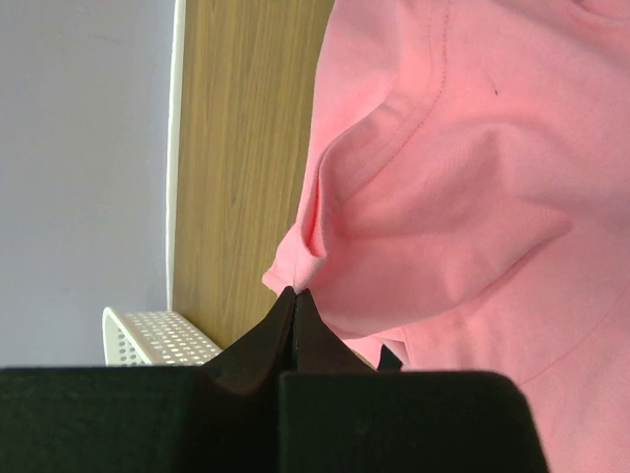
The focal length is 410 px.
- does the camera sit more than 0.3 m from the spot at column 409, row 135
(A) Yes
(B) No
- B
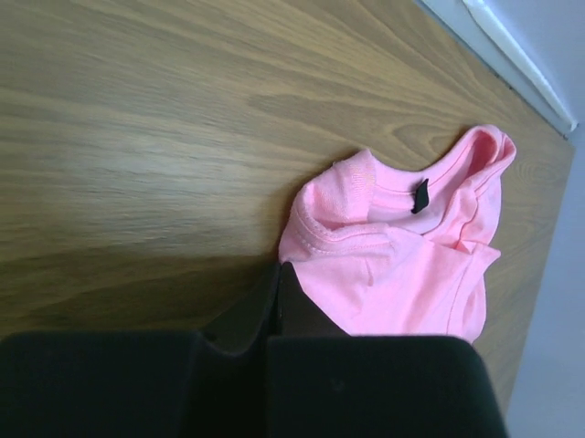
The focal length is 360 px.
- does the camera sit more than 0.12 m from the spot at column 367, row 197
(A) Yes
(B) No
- A
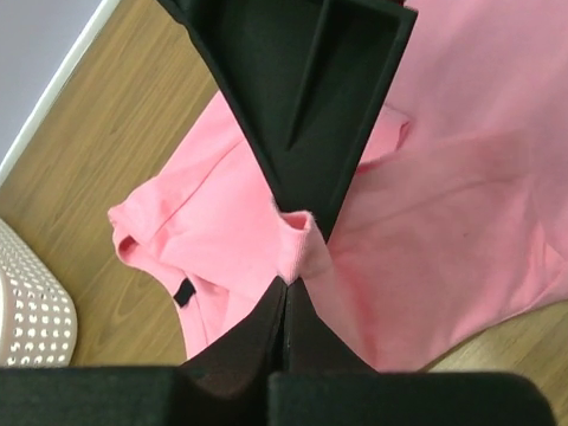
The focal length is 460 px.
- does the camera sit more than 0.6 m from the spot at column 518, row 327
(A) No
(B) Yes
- A
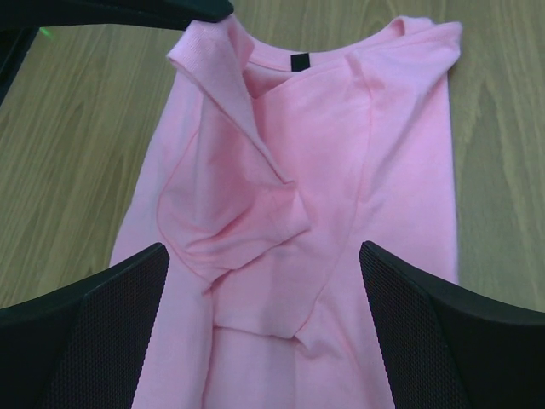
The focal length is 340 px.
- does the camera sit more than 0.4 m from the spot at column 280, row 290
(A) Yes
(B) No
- B
